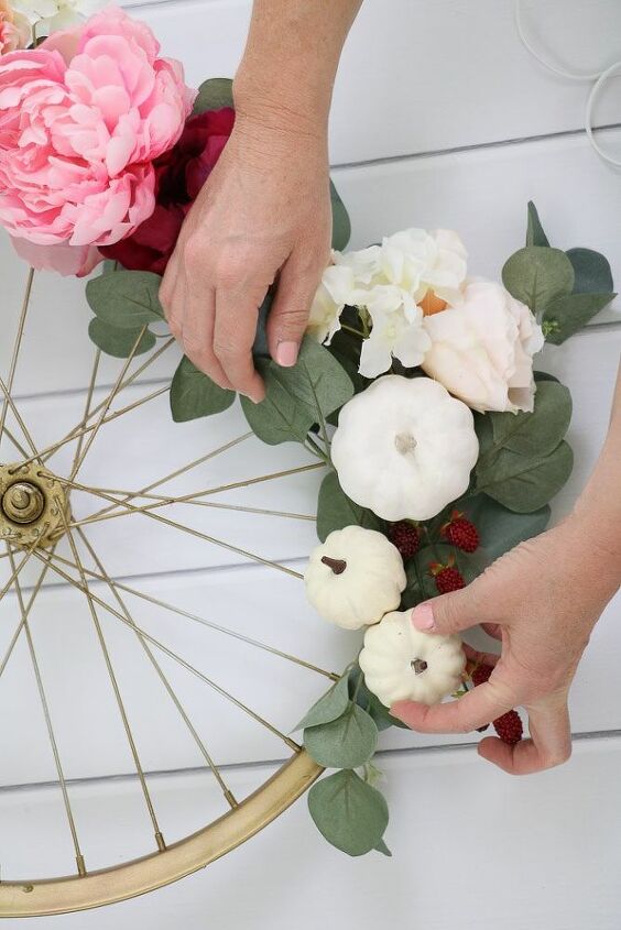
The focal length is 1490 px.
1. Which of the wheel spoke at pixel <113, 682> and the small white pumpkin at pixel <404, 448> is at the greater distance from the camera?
wheel spoke
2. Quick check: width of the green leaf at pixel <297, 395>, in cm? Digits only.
4.2
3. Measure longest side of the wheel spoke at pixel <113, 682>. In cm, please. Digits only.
19.8
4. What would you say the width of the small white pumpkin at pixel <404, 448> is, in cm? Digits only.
7.4
